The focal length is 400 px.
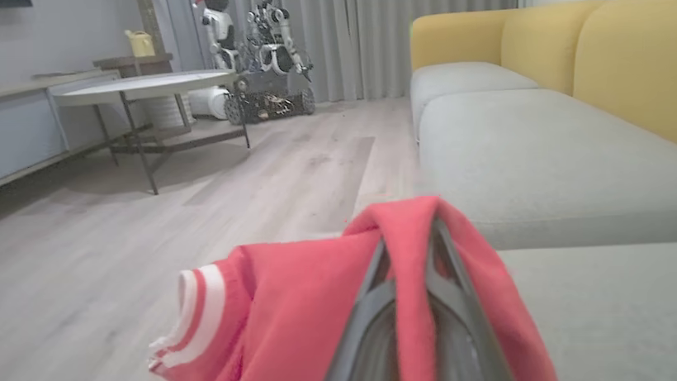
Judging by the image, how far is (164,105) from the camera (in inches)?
124.84

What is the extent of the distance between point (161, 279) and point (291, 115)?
7.360ft

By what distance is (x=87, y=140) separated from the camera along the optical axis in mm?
2359

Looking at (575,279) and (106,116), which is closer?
(575,279)

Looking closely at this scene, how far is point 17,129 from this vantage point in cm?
197.1

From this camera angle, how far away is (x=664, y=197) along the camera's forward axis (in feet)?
1.810

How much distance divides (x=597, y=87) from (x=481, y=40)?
1513 millimetres

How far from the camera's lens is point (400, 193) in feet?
5.195

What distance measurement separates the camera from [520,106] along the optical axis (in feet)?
3.746

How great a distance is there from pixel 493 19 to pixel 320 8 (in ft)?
5.263

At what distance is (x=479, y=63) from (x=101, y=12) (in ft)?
8.326

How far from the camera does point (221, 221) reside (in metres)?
1.579

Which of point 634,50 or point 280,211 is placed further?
point 280,211

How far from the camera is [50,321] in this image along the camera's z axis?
3.747ft

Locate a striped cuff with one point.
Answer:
(194, 316)

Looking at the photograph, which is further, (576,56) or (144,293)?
(576,56)

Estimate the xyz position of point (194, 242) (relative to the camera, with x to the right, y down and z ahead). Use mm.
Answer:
(-469, 173, 1441)

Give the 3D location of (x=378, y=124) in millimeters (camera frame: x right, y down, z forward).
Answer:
(276, -450, 2743)
